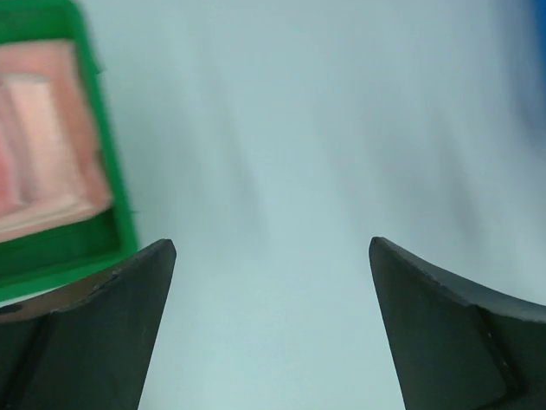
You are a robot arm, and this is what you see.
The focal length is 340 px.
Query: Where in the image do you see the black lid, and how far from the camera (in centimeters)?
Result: Black lid not found
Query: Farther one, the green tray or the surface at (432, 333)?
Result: green tray
